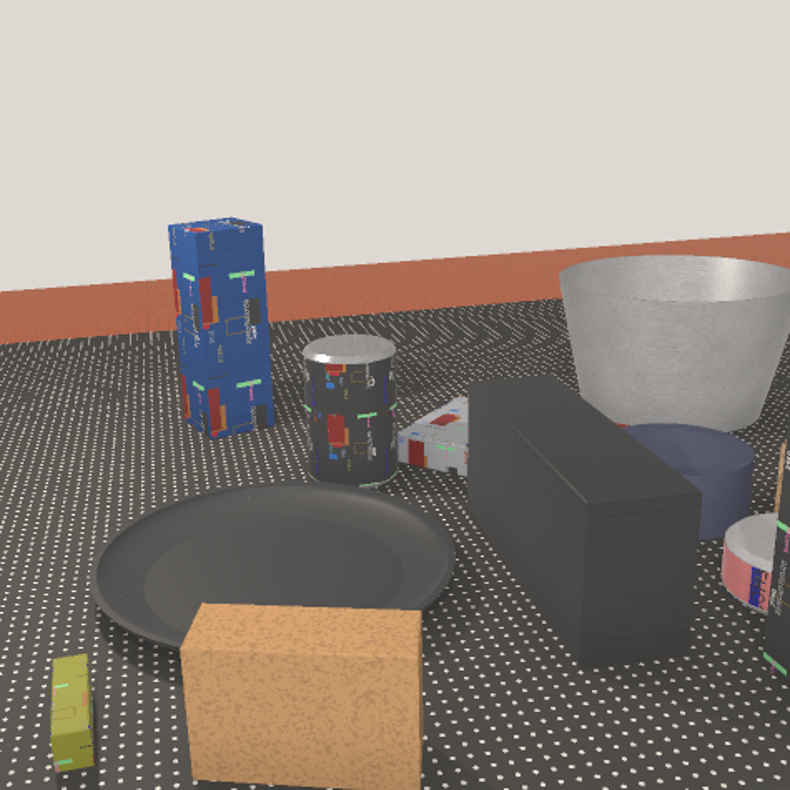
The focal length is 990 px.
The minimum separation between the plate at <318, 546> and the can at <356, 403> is 2.3 centimeters.
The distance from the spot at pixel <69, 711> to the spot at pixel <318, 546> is 24.1 centimeters.
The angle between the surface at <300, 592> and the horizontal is 0 deg.
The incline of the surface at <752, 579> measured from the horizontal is 90 deg.
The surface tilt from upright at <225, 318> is 0 deg.
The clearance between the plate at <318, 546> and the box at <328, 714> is 4.0 centimeters.
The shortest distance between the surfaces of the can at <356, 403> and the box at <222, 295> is 10.5 centimeters.
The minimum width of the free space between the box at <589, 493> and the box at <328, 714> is 10.6 centimeters.
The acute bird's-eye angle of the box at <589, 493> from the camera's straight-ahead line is 12 deg.
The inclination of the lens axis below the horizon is 18 deg.
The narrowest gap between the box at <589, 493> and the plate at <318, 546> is 3.5 centimeters.
